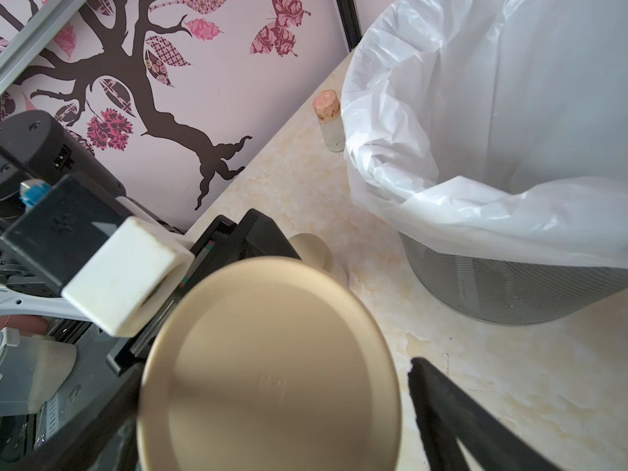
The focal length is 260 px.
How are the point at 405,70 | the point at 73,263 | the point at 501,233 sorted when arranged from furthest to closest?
the point at 405,70 → the point at 501,233 → the point at 73,263

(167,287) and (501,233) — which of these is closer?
(167,287)

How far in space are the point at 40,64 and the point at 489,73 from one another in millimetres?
676

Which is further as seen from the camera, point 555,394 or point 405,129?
point 555,394

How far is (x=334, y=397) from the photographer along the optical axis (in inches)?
3.36

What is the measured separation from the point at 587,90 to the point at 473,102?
0.083 m

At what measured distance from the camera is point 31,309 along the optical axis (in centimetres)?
30.6

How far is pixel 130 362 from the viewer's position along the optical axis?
13.6 cm

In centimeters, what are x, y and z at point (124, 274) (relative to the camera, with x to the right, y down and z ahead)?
(-5.9, 1.2, 7.6)

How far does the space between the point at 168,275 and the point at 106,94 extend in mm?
606

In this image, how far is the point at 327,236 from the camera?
51.8cm

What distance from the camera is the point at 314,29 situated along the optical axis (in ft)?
2.268

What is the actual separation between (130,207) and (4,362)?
77.6cm

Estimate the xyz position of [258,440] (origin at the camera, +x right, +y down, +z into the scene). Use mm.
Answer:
(-17, 57, 79)

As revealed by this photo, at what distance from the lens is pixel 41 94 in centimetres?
41.2

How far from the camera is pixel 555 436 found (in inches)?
12.46

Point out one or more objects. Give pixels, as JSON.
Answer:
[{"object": "mesh bin", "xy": [525, 294]}]

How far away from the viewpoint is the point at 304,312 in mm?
92
